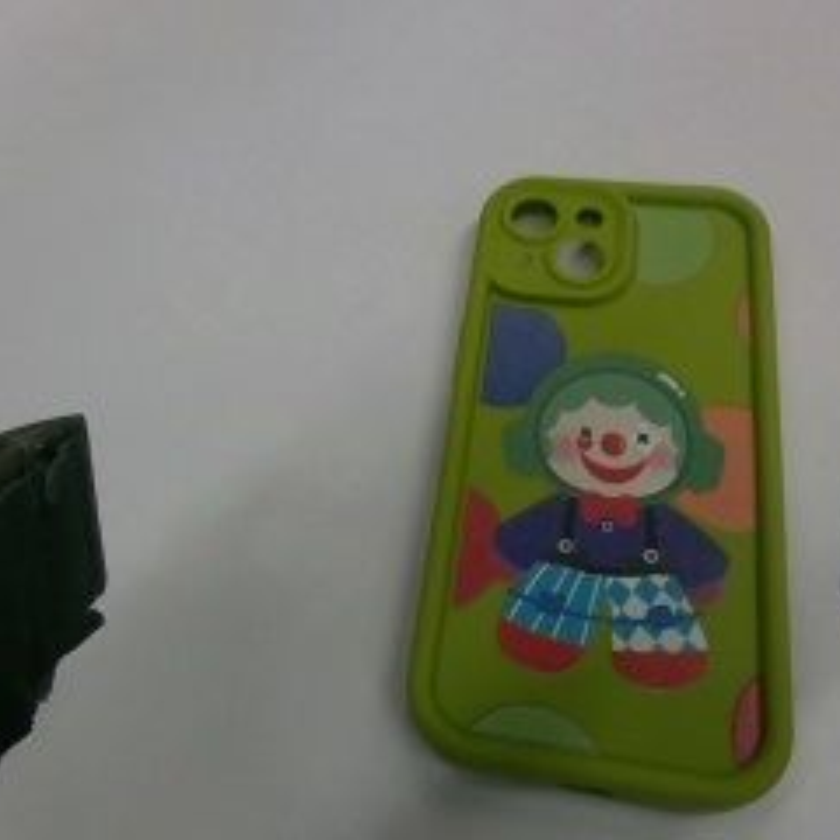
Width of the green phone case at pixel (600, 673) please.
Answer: 7.4 cm
